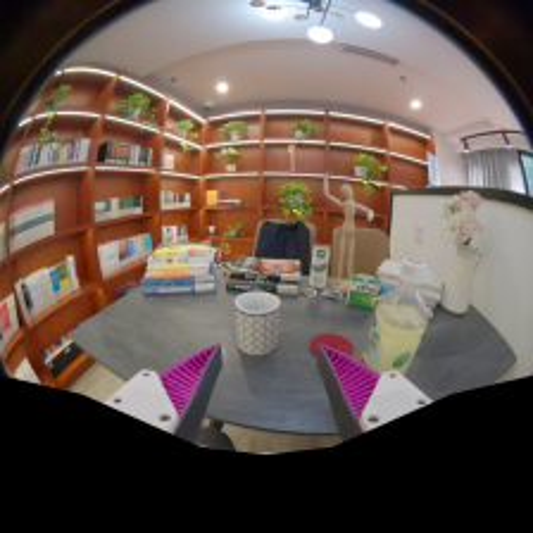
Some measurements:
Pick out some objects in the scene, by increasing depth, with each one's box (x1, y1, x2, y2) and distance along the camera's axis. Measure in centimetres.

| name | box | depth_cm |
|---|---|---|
| plastic drink bottle | [362, 259, 428, 374] | 17.8 |
| red round coaster | [309, 333, 355, 357] | 38.4 |
| white patterned cup | [236, 290, 281, 357] | 38.9 |
| green box | [345, 274, 381, 309] | 50.8 |
| wooden mannequin figure | [324, 174, 374, 293] | 61.8 |
| chair | [331, 226, 390, 276] | 123.3 |
| chair | [252, 219, 316, 276] | 123.7 |
| green potted plant | [174, 119, 195, 138] | 190.4 |
| green potted plant | [355, 152, 388, 195] | 202.1 |
| green potted plant | [293, 119, 316, 140] | 207.2 |
| green potted plant | [219, 121, 250, 140] | 219.9 |
| green potted plant | [278, 181, 312, 221] | 226.5 |
| green potted plant | [217, 148, 240, 171] | 236.4 |
| green potted plant | [219, 224, 245, 255] | 268.7 |

